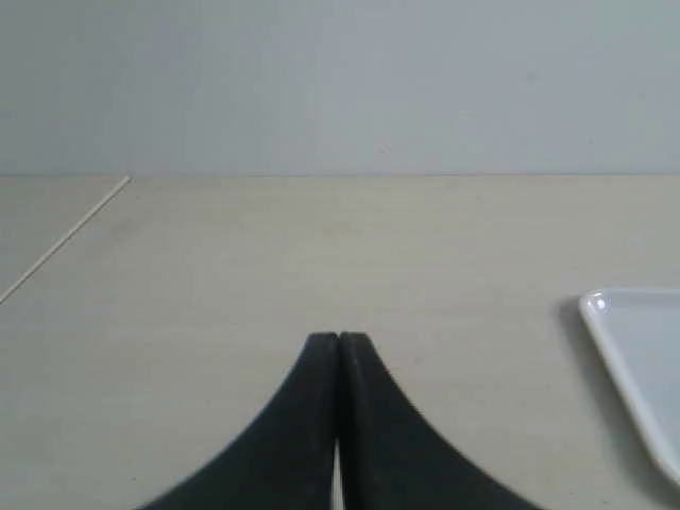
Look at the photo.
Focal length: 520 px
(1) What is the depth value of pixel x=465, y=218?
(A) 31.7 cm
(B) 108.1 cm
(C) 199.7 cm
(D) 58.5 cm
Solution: (D)
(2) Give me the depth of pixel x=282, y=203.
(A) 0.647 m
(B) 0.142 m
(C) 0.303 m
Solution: (A)
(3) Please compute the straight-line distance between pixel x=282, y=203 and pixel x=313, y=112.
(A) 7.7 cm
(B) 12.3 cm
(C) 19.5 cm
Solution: (B)
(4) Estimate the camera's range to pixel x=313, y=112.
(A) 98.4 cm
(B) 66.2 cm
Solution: (B)
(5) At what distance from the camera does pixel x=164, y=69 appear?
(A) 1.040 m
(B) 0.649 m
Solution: (B)
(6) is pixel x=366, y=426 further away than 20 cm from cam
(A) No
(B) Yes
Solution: (A)
